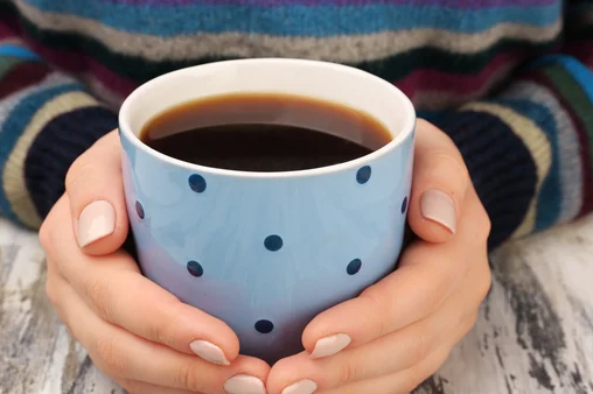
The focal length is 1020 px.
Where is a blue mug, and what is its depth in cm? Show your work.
Position in the image: (270, 216)
Edges: (133, 233), (410, 177)
Span in pixels = √((410 - 133)² + (233 - 177)²) = 283 px
Actual span ≈ 10.3 cm
Depth = focal length · actual span / span in pixels = 1020 · 10.3 / 283 = 37.1 cm
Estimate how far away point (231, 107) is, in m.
0.428
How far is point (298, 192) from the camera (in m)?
0.350
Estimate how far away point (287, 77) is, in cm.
42.8
